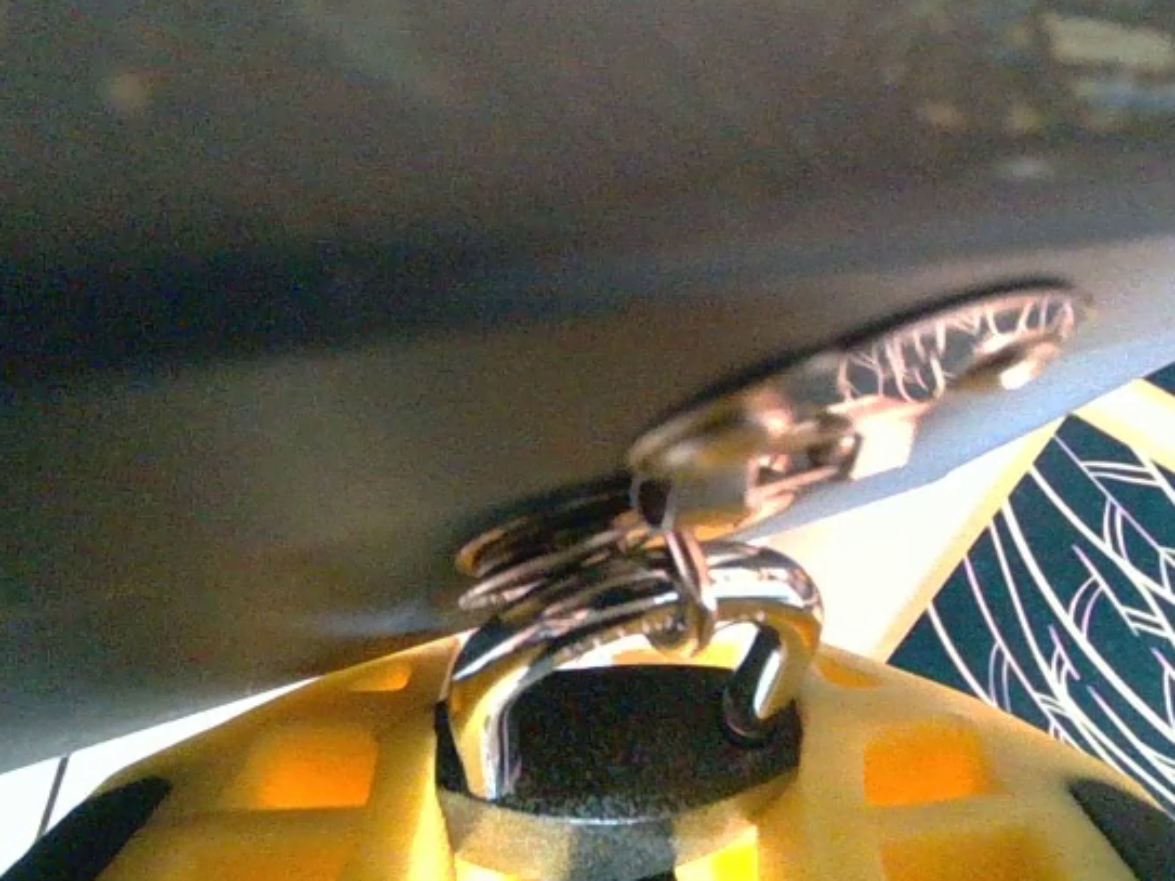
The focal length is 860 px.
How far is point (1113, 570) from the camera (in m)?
0.57
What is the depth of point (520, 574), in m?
0.07
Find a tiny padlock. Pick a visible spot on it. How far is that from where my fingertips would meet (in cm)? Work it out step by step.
Where the fingertips would meet: pixel (595, 684), depth ≈ 9.4 cm
Tiny padlock: pixel (589, 773), depth ≈ 7.0 cm
Forward = object depth − fingertip depth = 7.0 − 9.4 = -2.4 cm
Right of the fingertips ≈ -0.1 cm
Down from the fingertips ≈ -0.1 cm
Straight-line distance = √(forward² + right² + down²) = √((-2.4)² + (-0.1)² + (-0.1)²) = 2.4 cm
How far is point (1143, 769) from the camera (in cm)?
56.3
